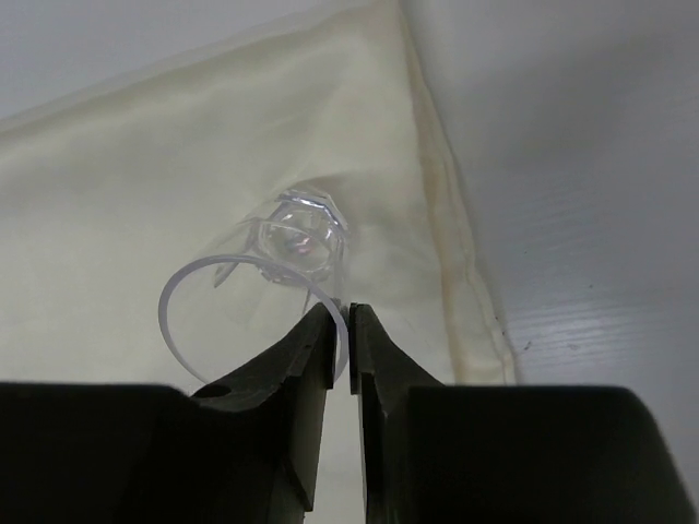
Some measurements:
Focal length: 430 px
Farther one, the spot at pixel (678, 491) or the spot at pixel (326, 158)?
the spot at pixel (326, 158)
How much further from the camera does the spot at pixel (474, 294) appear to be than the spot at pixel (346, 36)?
approx. 29 millimeters
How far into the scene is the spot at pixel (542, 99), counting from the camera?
approx. 173 millimeters
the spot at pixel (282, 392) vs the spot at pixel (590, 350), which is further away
the spot at pixel (590, 350)
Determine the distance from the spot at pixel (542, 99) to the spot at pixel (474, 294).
approx. 89 millimeters
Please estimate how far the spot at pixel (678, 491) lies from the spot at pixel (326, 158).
approx. 179 millimeters
